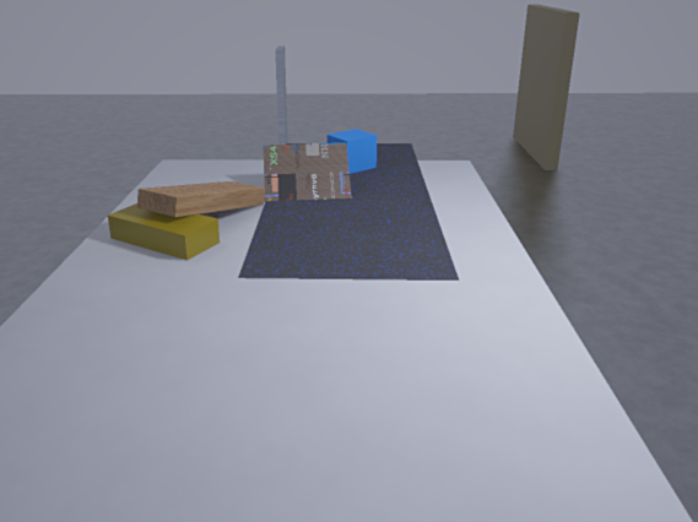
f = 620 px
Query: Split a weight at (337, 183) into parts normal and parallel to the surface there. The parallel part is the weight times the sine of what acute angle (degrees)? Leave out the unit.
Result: 44
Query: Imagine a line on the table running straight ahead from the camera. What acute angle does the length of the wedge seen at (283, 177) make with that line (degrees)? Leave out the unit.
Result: 83
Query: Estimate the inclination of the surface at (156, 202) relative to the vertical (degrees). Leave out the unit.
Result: 13
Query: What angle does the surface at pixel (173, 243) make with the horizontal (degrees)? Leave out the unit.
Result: 90
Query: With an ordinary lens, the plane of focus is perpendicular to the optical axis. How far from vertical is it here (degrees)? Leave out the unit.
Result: 26
